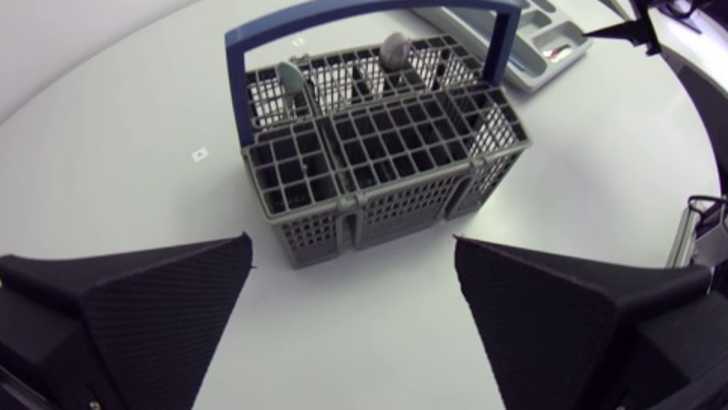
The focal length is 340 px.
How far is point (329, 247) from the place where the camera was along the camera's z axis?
0.974 ft

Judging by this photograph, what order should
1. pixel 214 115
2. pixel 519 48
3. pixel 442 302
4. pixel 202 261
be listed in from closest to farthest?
pixel 202 261, pixel 442 302, pixel 214 115, pixel 519 48

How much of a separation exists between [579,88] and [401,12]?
0.338 meters

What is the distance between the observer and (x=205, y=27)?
0.484 m

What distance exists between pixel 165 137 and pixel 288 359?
1.001ft

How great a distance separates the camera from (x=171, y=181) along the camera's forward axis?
1.152 feet

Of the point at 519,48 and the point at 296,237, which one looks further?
the point at 519,48

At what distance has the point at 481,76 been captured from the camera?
0.277 m

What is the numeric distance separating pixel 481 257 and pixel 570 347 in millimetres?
43

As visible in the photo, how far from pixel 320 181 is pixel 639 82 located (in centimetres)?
70.2

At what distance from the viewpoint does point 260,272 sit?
0.316 meters

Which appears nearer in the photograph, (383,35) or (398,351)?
(398,351)

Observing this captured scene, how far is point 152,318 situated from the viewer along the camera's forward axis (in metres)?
0.057

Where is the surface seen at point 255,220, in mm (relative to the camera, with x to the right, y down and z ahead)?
(-111, 18, 340)

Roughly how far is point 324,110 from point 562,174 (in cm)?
31.9

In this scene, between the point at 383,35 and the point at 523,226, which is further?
the point at 383,35

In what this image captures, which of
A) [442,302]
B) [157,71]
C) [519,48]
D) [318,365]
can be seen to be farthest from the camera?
[519,48]

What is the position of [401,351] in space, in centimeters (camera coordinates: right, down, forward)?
(3.4, 13.5, 29.1)

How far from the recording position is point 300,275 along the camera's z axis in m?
0.318

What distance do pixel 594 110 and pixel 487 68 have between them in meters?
0.325

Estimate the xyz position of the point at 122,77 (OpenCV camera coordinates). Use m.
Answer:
(-0.394, -0.192, 0.425)

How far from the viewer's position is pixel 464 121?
0.254 meters

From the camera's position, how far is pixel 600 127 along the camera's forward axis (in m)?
0.432
